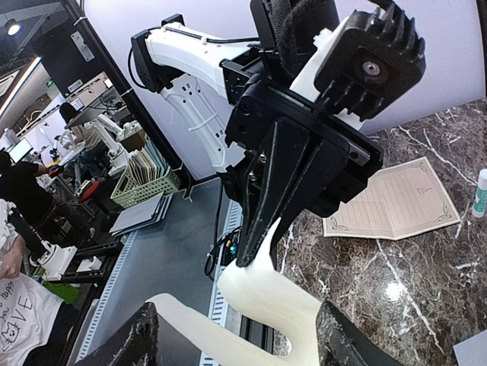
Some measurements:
The lateral offset of the sheet seen at (405, 202) from the gripper fingertips is 31 cm right.
The sheet seen at (405, 202) lies ahead of the gripper tips, along the gripper axis, by 30 cm.
